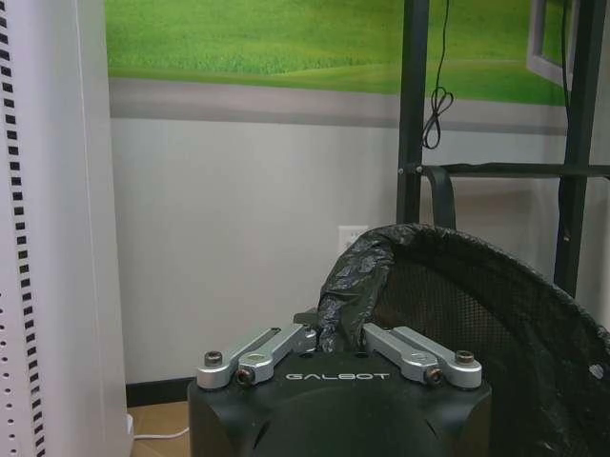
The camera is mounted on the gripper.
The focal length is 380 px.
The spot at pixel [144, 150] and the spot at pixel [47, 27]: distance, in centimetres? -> About 50.3 centimetres.
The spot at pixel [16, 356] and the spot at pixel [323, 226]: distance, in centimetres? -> About 71.2 centimetres.
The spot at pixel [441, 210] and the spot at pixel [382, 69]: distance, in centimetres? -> About 43.8 centimetres.
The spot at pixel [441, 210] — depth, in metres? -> About 0.752 metres.
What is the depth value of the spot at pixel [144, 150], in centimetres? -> About 84.9 centimetres.
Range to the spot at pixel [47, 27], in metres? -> About 0.360 metres.
